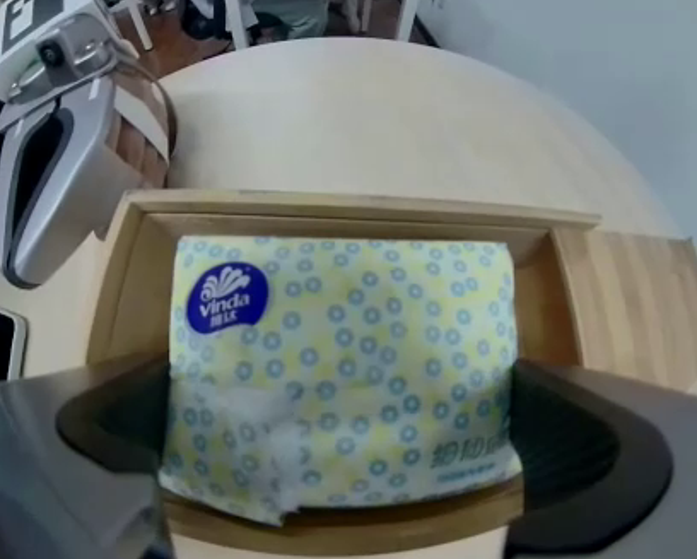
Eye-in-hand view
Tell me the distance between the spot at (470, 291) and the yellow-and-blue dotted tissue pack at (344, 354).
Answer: ~5.0 cm
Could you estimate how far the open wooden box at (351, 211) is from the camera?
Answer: ~9.3 cm
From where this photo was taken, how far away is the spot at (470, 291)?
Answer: ~9.0 cm
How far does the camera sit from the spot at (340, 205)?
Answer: ~9.1 cm
